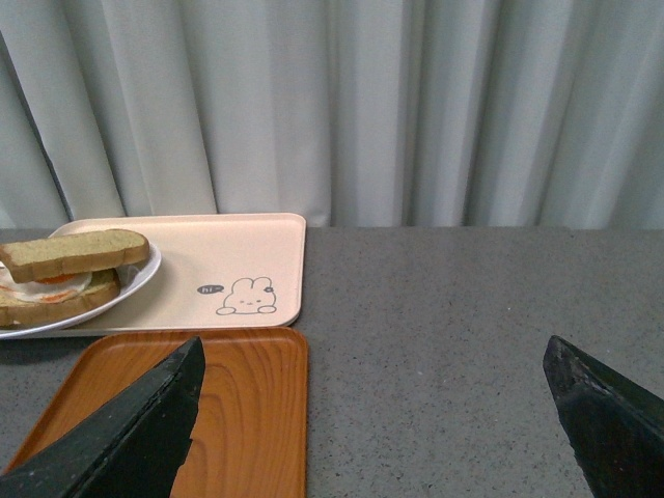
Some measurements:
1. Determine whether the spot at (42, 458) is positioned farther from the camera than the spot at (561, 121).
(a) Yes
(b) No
b
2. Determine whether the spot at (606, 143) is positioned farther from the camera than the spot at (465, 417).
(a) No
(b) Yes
b
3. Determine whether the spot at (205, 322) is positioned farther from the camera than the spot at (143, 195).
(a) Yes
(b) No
b
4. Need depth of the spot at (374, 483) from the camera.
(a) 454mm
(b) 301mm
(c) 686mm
b
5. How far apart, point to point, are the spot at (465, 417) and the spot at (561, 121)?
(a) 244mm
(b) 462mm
b
